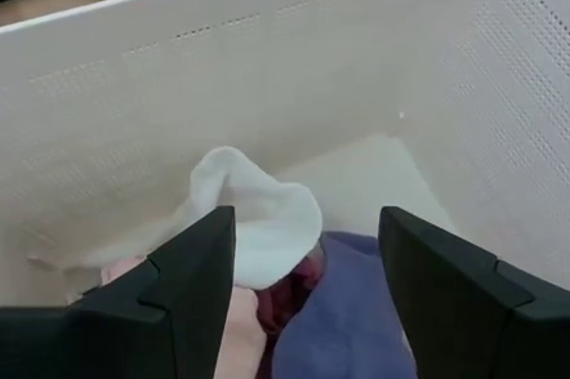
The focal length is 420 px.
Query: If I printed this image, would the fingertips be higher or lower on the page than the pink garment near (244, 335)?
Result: higher
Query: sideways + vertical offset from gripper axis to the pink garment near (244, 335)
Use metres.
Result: 0.024 meters left, 0.098 meters down
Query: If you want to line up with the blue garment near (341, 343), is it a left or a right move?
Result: right
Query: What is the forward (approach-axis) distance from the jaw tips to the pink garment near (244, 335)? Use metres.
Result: 0.065 meters
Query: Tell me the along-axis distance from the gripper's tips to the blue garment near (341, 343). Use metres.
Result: 0.075 meters
